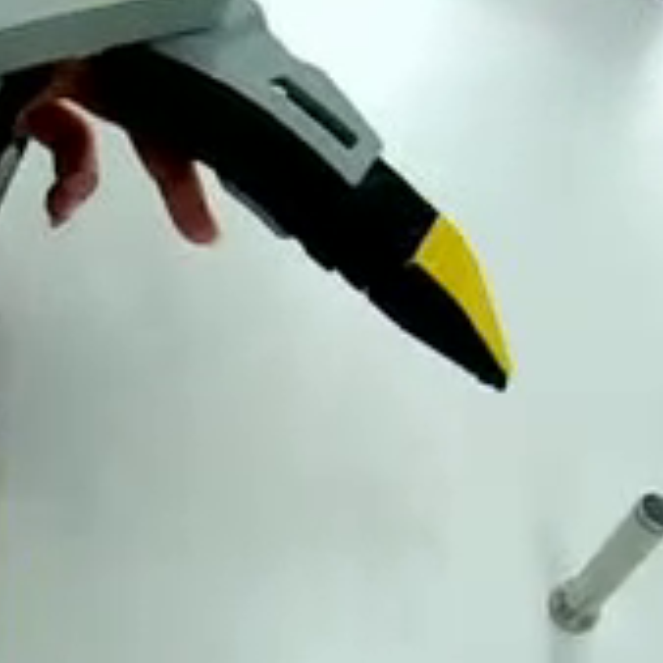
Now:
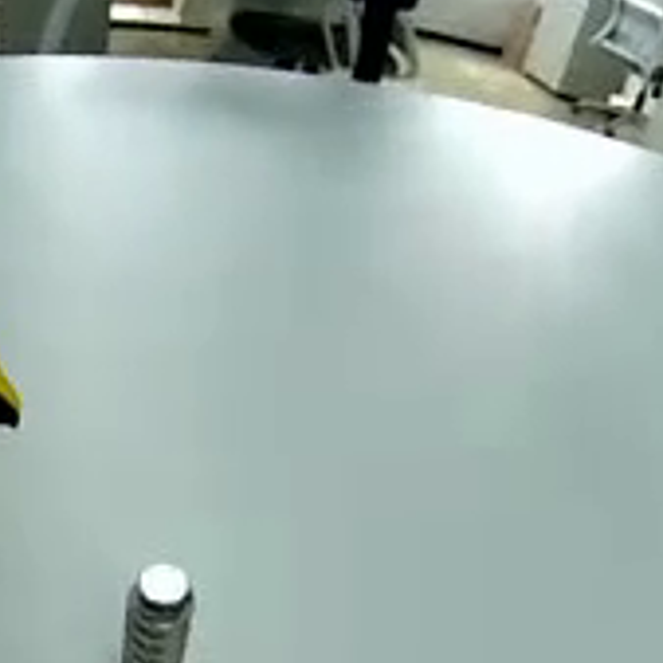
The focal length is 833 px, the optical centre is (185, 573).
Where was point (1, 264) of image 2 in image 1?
[388, 142]
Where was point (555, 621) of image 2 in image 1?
out of view
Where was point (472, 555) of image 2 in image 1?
out of view
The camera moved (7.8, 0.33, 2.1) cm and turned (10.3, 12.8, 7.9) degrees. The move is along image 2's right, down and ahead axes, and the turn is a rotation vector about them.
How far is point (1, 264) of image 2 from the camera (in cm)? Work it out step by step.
In image 1: (388, 142)
Lens distortion: too large to triangulate
Depth by eye ≈ 38.1 cm
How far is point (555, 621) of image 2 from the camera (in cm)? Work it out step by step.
In image 1: out of view, so can't triangulate
Depth by eye ≈ 27.8 cm
